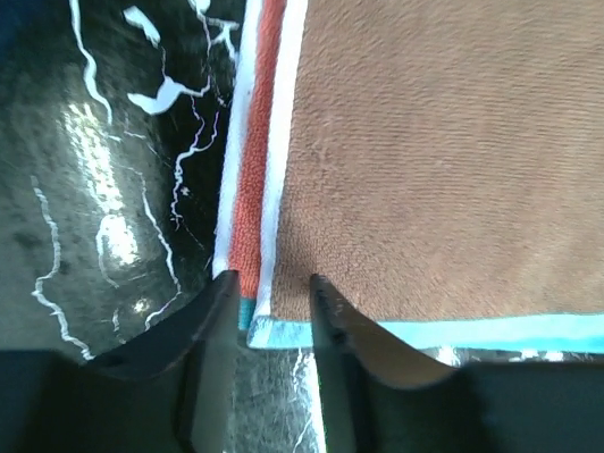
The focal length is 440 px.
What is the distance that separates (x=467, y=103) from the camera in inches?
5.88

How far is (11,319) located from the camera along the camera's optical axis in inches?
5.88

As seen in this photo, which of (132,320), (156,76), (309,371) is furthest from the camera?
(309,371)

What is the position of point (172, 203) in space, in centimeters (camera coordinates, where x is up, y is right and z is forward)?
(0.8, -4.4, 14.8)

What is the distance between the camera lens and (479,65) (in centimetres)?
14.5

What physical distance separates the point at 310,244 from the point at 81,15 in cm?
9.9

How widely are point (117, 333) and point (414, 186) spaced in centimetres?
12.1

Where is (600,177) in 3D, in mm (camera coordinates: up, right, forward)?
(19, 113, 173)

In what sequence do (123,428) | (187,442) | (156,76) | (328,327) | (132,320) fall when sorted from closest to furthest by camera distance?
(123,428) → (187,442) → (328,327) → (156,76) → (132,320)

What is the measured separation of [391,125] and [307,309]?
0.238 feet

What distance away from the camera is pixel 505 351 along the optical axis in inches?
8.30

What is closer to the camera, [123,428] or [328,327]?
[123,428]

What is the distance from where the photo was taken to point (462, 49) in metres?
0.142

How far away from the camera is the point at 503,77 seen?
148mm

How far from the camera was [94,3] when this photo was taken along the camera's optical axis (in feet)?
0.396

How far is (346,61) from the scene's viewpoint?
0.137 metres

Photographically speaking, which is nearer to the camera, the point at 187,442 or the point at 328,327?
the point at 187,442

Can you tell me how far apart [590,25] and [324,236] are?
0.361 ft

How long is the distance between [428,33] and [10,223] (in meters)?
0.145

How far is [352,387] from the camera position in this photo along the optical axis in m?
0.074

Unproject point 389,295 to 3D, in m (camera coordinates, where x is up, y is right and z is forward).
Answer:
(-0.026, 0.033, 0.171)

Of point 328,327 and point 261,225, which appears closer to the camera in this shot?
point 328,327

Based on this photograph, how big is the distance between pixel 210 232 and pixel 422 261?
80 millimetres
